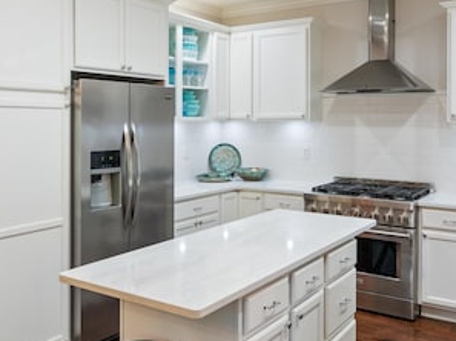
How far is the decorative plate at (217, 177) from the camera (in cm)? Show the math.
Endpoints: (196, 176), (233, 178)
Physical size ≈ 36.9 cm
Size in pixels = sqrt((233 - 196)^2 + (178 - 176)^2) = 37 px
Focal length ≈ 510 px
Depth = focal length * physical size / size in pixels = 510 * 36.9 / 37 = 508.6 cm
